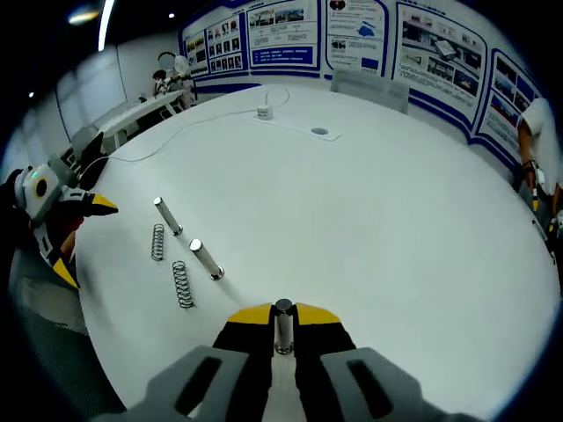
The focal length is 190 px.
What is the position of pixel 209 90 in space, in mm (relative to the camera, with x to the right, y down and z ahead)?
(-1537, -2603, 2932)

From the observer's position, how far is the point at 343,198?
0.841 ft

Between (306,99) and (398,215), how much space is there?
631mm

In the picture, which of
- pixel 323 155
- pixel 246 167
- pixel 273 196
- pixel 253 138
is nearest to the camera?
pixel 273 196

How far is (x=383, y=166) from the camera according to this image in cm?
31.5

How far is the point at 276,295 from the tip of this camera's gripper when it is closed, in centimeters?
4.7

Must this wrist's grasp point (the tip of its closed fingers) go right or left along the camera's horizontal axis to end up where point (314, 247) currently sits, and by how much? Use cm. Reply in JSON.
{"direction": "right", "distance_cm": 2.9}

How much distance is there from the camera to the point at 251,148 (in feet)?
1.174

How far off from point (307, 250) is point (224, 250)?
94 mm

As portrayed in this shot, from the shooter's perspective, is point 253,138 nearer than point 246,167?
No

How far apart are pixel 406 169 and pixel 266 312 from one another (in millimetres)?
377

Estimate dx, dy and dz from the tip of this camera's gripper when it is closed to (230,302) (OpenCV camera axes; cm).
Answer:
(-5.8, 2.3, 3.8)

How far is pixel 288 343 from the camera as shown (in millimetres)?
131

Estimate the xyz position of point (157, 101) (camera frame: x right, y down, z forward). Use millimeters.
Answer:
(-1397, -1263, 1373)

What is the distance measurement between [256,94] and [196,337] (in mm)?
932

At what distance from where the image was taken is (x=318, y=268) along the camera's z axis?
0.187 meters

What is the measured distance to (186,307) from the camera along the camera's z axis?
15.6 cm

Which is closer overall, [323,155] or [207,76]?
[323,155]

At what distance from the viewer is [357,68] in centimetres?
138.0

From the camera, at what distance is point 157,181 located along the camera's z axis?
0.987ft

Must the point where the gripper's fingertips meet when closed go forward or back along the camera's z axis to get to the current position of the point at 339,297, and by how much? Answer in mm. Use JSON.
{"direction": "forward", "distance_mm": 40}

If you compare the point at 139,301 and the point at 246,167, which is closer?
the point at 139,301

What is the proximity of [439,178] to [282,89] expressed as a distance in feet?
2.837

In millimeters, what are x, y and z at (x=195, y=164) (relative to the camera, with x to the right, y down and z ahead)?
(-176, -103, 327)

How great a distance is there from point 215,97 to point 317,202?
12.763ft

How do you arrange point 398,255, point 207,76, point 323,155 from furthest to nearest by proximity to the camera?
1. point 207,76
2. point 323,155
3. point 398,255

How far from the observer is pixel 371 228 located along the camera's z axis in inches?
8.67
